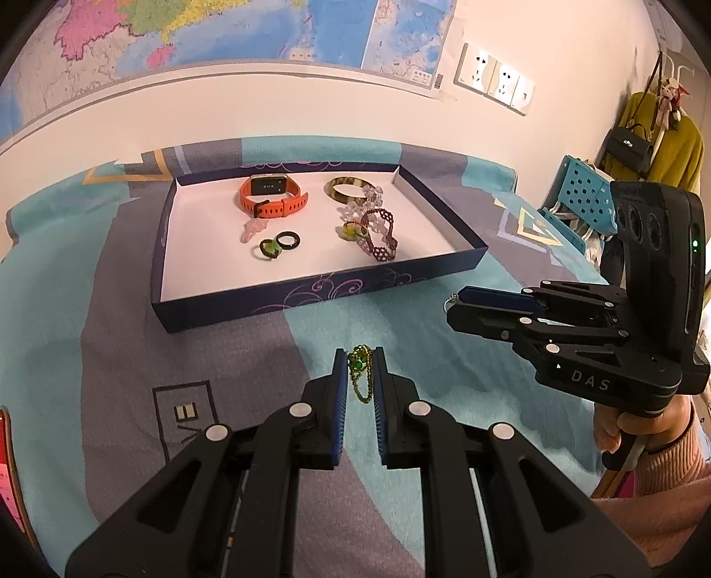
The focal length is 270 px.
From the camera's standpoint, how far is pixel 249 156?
31.5 centimetres

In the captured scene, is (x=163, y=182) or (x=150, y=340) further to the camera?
(x=163, y=182)

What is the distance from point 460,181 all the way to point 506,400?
466mm

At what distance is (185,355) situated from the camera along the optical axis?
0.148 metres

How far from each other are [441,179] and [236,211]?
39.4cm

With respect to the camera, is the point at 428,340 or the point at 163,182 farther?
the point at 163,182

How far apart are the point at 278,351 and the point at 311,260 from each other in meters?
0.089

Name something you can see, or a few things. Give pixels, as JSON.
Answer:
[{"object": "green chain", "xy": [359, 372]}]

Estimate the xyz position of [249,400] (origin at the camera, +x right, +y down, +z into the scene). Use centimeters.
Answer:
(-6.4, 6.7, 14.2)

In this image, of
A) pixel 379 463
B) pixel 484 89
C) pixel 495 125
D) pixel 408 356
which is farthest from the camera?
pixel 495 125

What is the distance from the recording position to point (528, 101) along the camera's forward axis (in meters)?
0.426

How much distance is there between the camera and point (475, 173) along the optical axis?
20.16 inches

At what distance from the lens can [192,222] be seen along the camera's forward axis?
23.0 centimetres

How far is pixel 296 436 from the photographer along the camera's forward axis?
71 millimetres

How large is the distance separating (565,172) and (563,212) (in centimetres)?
14.1

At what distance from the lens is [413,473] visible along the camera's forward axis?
0.130 metres

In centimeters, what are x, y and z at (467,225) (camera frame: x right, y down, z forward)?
(12.1, -6.8, 27.9)

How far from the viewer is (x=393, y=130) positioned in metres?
0.398
